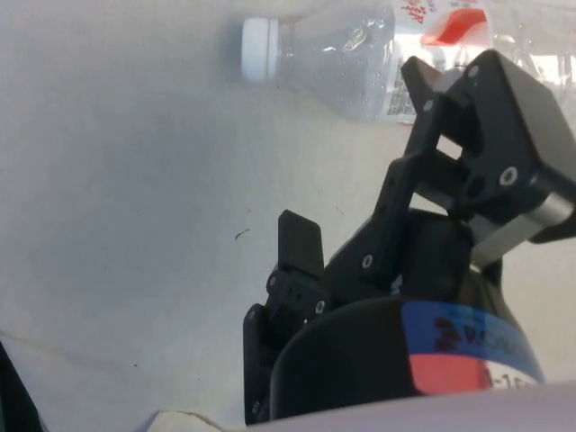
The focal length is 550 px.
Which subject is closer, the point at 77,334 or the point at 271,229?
the point at 271,229

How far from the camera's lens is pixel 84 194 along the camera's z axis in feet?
1.30

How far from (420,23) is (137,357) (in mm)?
413

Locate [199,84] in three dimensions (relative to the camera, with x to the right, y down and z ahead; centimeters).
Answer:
(-5.6, -8.7, 33.8)

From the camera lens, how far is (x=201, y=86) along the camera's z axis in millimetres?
339

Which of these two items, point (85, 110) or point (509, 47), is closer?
point (509, 47)

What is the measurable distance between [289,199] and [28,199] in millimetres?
189

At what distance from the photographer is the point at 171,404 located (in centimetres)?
59.6

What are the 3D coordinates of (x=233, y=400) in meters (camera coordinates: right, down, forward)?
(-0.061, 0.189, 0.593)

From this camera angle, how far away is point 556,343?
528 mm

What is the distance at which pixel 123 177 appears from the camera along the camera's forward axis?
387 millimetres

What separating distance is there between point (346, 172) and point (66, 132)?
0.621ft

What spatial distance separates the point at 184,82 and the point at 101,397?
15.32 inches

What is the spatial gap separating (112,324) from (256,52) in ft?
1.04

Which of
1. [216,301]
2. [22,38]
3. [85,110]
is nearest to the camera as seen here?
[22,38]

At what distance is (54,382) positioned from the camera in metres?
0.56

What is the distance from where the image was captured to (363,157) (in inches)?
14.87

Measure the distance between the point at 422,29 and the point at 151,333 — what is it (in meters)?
0.37

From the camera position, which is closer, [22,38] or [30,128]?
[22,38]

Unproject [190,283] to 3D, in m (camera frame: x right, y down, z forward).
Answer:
(-0.084, 0.049, 0.465)

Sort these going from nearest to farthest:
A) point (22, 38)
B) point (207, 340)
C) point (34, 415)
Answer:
point (22, 38), point (207, 340), point (34, 415)

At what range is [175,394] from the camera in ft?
1.92

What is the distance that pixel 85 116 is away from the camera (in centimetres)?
35.3
